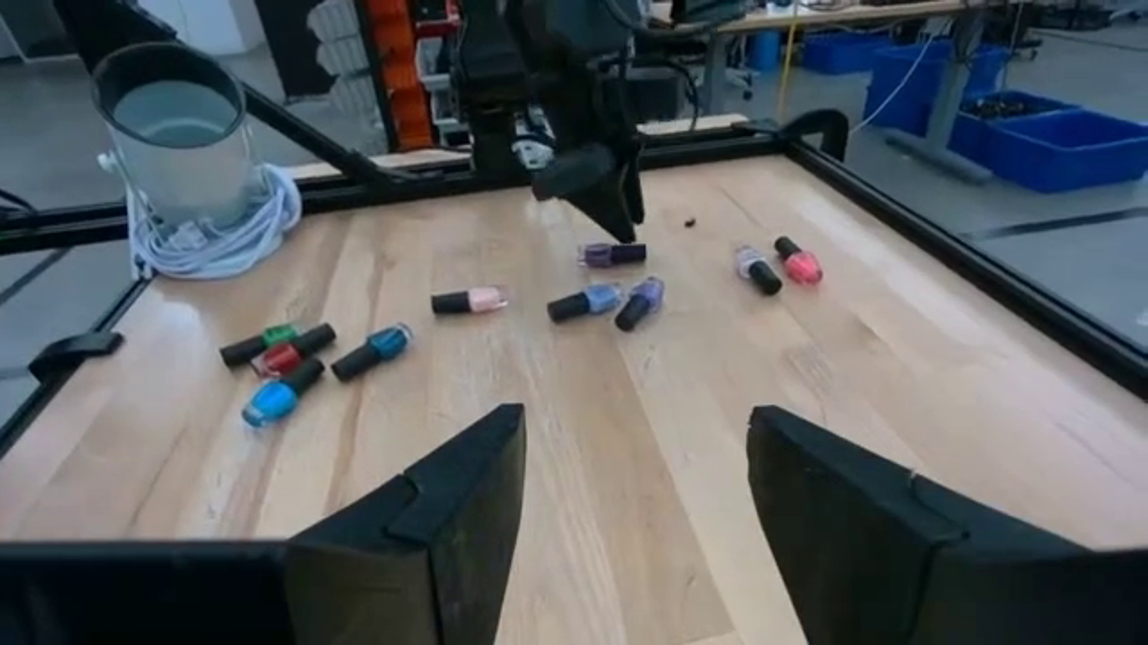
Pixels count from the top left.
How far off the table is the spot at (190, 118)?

~13.3cm.

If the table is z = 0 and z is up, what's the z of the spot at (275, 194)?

~4.7cm.

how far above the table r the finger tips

~18.5cm.

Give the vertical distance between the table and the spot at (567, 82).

~16.1cm.

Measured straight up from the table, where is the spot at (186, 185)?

~8.9cm.

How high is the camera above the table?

~26.4cm.

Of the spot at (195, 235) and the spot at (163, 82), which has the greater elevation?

The spot at (163, 82).

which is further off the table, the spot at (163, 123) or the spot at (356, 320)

The spot at (163, 123).

